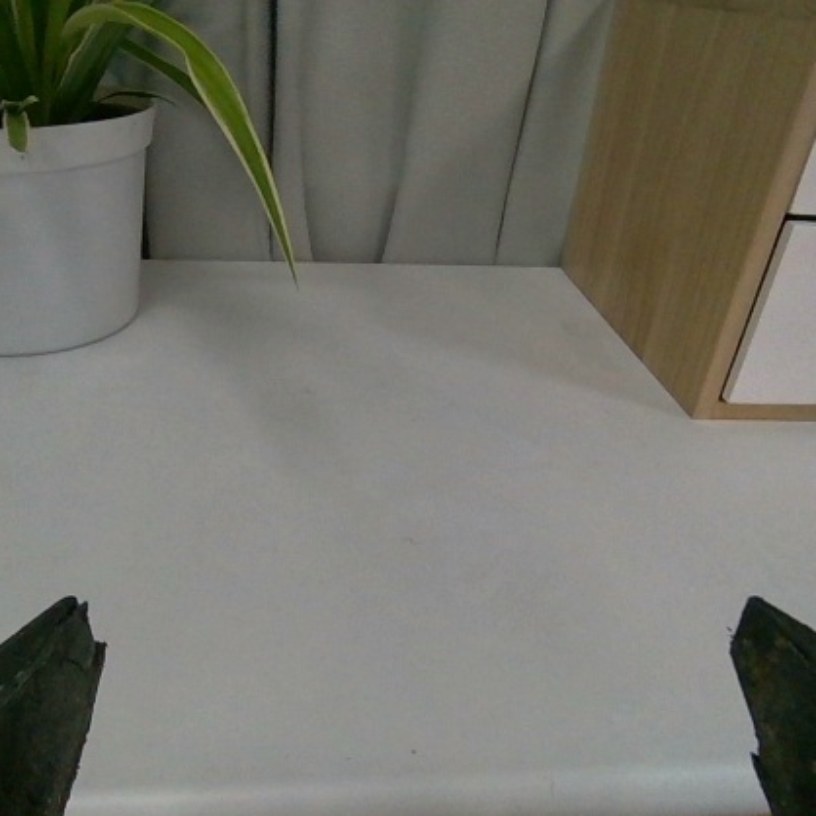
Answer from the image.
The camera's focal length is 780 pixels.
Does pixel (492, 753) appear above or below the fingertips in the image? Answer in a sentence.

Pixel (492, 753) appears below the fingertips in the image.

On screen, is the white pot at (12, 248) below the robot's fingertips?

No.

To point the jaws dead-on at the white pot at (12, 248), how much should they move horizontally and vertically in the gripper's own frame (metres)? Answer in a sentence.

The sideways and vertical offset from the gripper's axis to the white pot at (12, 248) is 0.184 m to the left and 0.036 m down.

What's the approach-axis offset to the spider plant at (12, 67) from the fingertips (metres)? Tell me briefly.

Still 0.355 m.

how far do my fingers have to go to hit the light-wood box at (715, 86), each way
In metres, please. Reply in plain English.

0.196 m to the right, 0.042 m up and 0.384 m forward to reach the light-wood box at (715, 86).

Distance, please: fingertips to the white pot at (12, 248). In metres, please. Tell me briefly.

My estimate: 0.399 m.

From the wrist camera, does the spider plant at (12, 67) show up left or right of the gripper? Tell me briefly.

Left.

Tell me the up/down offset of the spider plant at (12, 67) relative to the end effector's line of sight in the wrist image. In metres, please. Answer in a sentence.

You need 0.052 m up.

